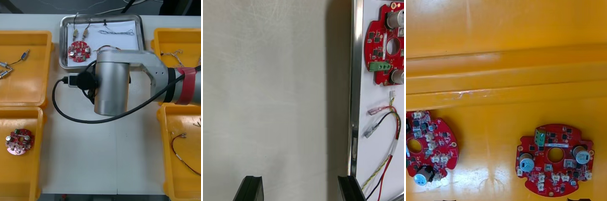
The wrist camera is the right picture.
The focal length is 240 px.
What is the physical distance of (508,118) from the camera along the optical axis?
0.275 meters

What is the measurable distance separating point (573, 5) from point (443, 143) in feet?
0.657

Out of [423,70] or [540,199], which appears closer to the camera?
[423,70]

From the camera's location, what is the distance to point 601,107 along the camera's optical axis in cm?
26.8

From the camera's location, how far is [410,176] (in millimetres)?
308

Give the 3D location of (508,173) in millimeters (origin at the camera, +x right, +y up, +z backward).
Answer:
(3, -91, -301)

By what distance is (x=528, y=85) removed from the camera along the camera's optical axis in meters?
0.195

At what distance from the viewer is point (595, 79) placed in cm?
19.2

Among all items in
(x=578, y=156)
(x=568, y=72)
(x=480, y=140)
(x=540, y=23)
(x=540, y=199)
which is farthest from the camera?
(x=540, y=199)

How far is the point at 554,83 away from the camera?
0.194 meters

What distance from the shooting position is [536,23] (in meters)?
0.239

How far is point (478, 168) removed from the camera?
300mm

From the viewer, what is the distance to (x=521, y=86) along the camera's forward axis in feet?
0.641

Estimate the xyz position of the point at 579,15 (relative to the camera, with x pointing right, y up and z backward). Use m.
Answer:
(0.073, 0.085, -0.235)

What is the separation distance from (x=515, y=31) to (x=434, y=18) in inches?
3.23

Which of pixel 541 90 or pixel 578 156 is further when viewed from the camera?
pixel 578 156

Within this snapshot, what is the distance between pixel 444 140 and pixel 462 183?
0.234ft

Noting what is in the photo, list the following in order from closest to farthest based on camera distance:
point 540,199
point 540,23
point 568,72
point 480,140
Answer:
point 568,72, point 540,23, point 480,140, point 540,199

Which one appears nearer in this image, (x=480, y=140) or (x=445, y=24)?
(x=445, y=24)

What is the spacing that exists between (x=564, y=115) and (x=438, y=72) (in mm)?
147

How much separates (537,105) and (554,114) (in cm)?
2.2

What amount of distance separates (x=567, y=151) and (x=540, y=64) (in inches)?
5.17

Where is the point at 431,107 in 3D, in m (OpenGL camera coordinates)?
(-0.063, -0.005, -0.203)
